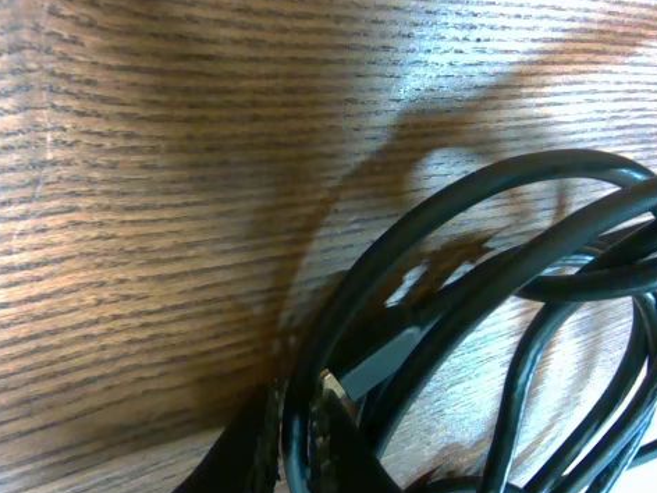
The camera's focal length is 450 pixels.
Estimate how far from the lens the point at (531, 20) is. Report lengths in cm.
Approx. 9.8 cm

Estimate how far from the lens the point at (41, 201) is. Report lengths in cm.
Approx. 6.1 cm

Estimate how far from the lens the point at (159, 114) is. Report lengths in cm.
Approx. 6.5 cm

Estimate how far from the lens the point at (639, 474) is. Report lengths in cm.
Approx. 27.2 cm

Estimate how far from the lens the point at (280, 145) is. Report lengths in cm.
Approx. 7.7 cm

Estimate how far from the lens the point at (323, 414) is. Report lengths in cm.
Approx. 7.9 cm

